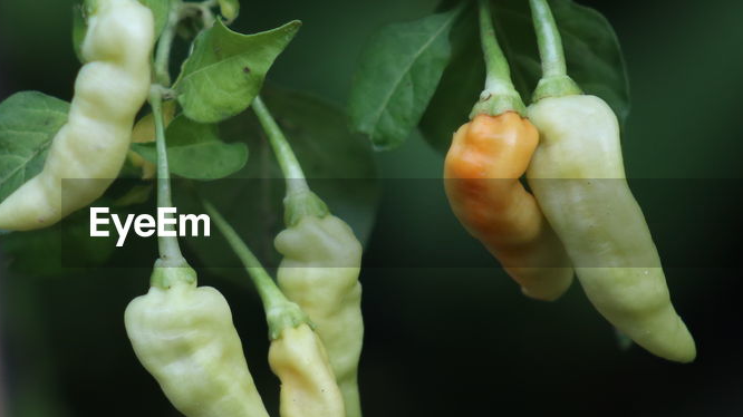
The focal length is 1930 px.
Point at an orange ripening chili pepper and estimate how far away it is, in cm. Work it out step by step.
Position in the image: (504, 201)
Edges: (470, 120), (547, 300)
Size in pixels = √((547 - 470)² + (300 - 120)²) = 196 px
True size ≈ 2.8 cm
Depth = focal length · true size / size in pixels = 1930 · 2.8 / 196 = 27.6 cm
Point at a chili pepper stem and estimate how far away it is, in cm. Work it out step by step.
Position in the image: (166, 244)
Edges: (154, 85), (172, 285)
Size in pixels = √((172 - 154)² + (285 - 85)²) = 201 px
True size ≈ 2.9 cm
Depth = focal length · true size / size in pixels = 1930 · 2.9 / 201 = 27.8 cm
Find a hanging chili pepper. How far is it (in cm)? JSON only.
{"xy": [203, 356], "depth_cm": 27.7}
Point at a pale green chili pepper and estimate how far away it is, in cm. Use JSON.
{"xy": [598, 203], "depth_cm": 27.3}
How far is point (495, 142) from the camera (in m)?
0.275
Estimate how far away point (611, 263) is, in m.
0.279
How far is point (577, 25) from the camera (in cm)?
30.3
